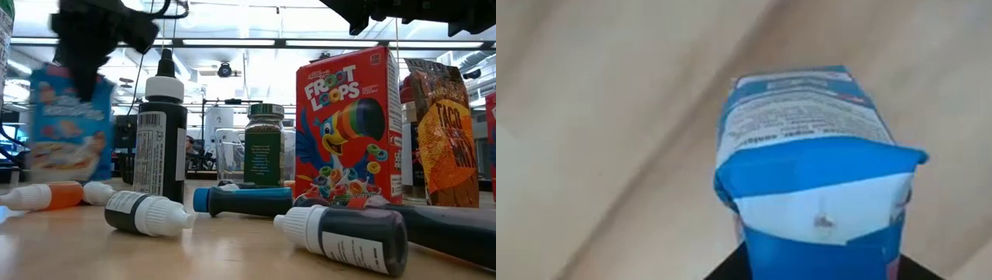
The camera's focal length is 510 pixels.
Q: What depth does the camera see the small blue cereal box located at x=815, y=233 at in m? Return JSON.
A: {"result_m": 0.072}
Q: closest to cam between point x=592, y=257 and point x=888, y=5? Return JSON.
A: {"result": "point x=888, y=5"}
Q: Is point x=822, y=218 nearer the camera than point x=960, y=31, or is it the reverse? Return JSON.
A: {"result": "point x=822, y=218"}
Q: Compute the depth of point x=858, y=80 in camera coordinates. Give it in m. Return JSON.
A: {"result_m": 0.205}
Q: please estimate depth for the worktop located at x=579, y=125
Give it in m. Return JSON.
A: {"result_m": 0.217}
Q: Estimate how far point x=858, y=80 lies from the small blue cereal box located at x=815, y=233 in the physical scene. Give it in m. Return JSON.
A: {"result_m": 0.143}
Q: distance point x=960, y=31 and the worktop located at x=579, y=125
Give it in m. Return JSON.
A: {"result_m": 0.160}
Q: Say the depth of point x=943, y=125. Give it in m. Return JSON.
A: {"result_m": 0.206}
